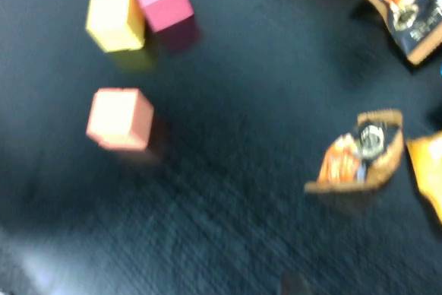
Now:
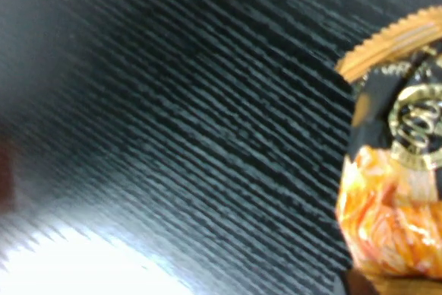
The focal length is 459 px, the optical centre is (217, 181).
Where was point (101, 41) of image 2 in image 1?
[238, 79]
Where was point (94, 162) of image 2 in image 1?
[222, 127]
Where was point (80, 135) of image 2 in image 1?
[219, 115]
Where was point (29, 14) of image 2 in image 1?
[208, 64]
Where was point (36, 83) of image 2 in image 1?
[204, 91]
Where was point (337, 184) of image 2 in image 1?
[328, 146]
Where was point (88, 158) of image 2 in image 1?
[220, 125]
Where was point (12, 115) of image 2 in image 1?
[188, 103]
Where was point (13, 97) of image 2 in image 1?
[190, 96]
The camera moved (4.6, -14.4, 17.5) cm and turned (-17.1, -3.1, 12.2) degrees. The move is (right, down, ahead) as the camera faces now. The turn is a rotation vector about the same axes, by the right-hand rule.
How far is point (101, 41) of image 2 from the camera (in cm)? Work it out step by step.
Match in image 1: (238, 79)
Lens distortion: small
Corrected for the turn = (238, 79) rotated by (17.1, 3.1, -12.2) degrees = (226, -85)
Disparity in y = -85 - 41 = -126 px
Pixels from centre = -85 - 181 = -266 px
Depth = (focal length · move down - pixels from centre · move ahead) / disparity = (459 · (-14.4) - (-266) · 17.5) / (-126) = (-6609.6 - (-4655)) / (-126) = -1954.6 / (-126) = 15.5 cm
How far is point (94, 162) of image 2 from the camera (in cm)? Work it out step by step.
Match in image 1: (222, 127)
Lens distortion: small
Corrected for the turn = (222, 127) rotated by (17.1, 3.1, -12.2) degrees = (220, -23)
Disparity in y = -23 - 162 = -185 px
Pixels from centre = -23 - 181 = -204 px
Depth = (focal length · move down - pixels from centre · move ahead) / disparity = (459 · (-14.4) - (-204) · 17.5) / (-185) = (-6609.6 - (-3570)) / (-185) = -3039.6 / (-185) = 16.4 cm
